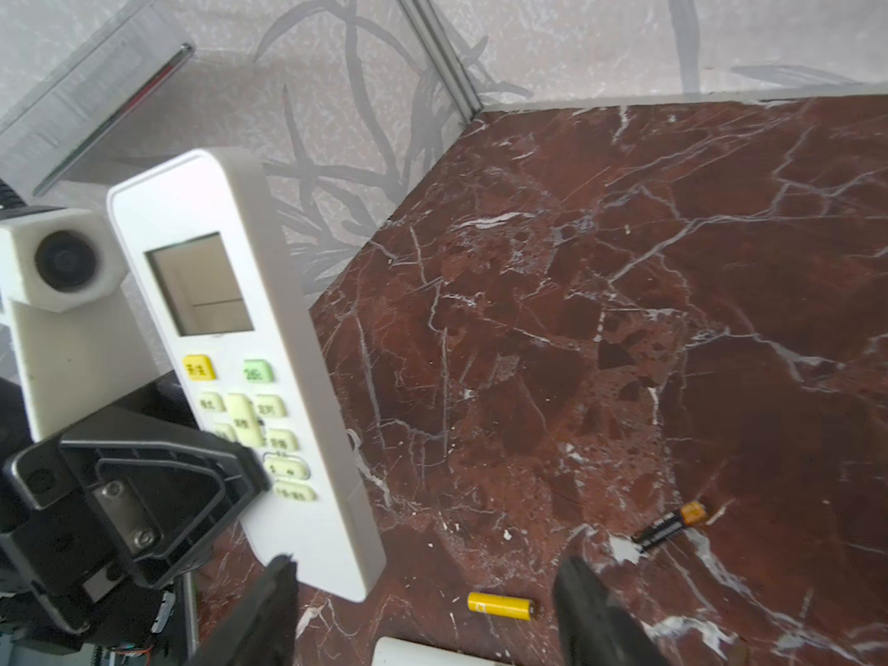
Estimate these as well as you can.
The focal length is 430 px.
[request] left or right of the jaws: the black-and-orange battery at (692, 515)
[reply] right
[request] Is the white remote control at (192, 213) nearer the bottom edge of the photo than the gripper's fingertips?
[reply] no
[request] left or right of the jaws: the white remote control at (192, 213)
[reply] left
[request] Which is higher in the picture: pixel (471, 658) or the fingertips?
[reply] the fingertips
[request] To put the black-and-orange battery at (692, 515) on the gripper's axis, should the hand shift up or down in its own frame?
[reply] down
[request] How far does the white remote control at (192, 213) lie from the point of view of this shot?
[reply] 109 millimeters
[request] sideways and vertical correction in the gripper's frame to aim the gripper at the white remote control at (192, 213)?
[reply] left: 56 millimeters, then up: 63 millimeters
